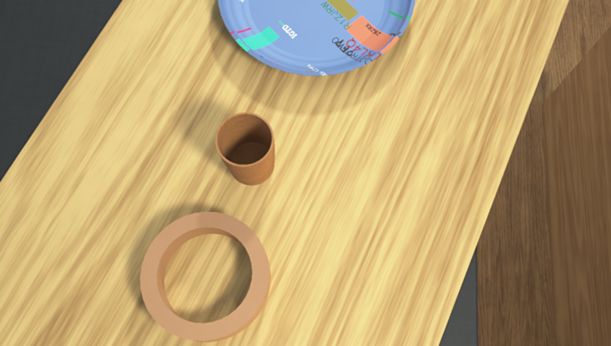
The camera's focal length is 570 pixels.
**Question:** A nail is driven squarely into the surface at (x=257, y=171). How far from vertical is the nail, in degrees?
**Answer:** 87

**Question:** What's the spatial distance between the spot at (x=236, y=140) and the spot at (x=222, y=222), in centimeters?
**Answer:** 7.6

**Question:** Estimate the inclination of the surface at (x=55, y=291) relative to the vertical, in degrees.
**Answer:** 90

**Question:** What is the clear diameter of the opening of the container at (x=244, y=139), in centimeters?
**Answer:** 4.4

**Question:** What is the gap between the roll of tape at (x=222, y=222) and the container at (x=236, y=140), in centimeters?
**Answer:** 3.3

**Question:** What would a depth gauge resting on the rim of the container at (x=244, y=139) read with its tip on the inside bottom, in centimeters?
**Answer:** 5.3

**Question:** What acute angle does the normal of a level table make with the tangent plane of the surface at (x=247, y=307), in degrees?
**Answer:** 90

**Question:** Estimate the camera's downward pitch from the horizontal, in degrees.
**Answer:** 71

